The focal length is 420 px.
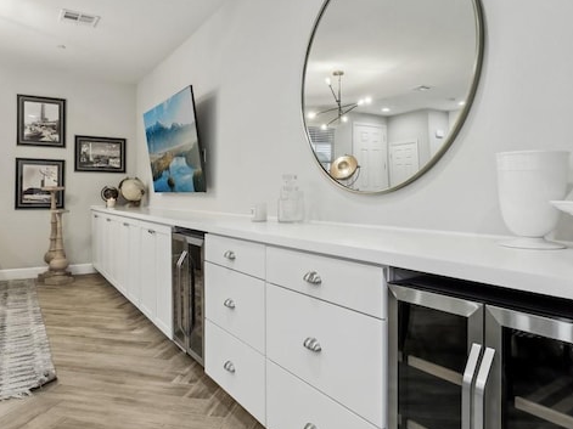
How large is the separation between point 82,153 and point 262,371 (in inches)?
192

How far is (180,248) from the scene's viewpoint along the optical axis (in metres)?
2.62

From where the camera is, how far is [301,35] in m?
2.46

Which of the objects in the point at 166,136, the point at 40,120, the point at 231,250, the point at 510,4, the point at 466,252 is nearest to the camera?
the point at 466,252

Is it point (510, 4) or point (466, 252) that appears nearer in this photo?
point (466, 252)

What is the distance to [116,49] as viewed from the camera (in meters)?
4.50

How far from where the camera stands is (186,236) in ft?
8.26

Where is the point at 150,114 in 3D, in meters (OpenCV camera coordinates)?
(-1.46, -1.08, 4.57)

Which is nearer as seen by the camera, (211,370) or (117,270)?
(211,370)

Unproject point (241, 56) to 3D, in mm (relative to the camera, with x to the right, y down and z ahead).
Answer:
(-333, -1179, 3127)

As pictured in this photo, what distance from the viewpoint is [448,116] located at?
5.28ft

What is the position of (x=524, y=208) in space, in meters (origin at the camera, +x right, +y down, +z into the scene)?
(0.68, -0.02, 1.20)

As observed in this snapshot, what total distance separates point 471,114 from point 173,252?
194 centimetres

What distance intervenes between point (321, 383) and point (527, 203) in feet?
2.83

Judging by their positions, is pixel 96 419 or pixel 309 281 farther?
pixel 96 419

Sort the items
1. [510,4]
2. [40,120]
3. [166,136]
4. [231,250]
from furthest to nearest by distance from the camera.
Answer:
[40,120] → [166,136] → [231,250] → [510,4]

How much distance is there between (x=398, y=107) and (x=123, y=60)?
4.04 m

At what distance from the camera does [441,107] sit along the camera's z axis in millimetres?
1642

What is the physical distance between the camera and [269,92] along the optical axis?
276 cm

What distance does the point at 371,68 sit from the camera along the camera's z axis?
1965 mm

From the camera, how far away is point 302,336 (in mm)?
1538

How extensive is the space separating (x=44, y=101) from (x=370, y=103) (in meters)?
4.92

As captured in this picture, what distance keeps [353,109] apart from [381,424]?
1421 millimetres
